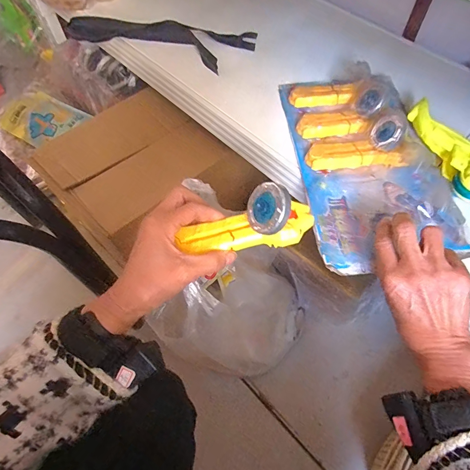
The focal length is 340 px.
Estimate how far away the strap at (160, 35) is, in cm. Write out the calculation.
Endpoints: (67, 23), (254, 50)
True span: about 33.9 cm
Apparent span = sqrt((254 - 67)^2 + (50 - 23)^2) = 189 px
Distance = focal length * true span / apparent span = 340 * 33.9 / 189 = 61.0 cm
